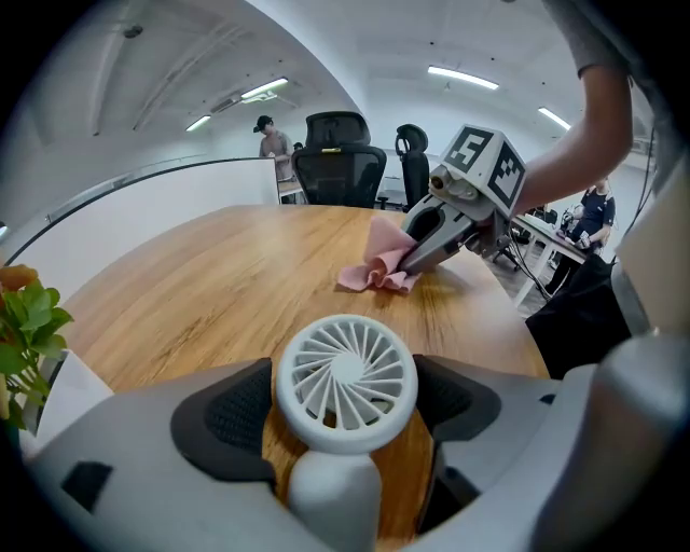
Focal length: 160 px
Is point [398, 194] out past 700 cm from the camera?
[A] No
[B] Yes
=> [A] No
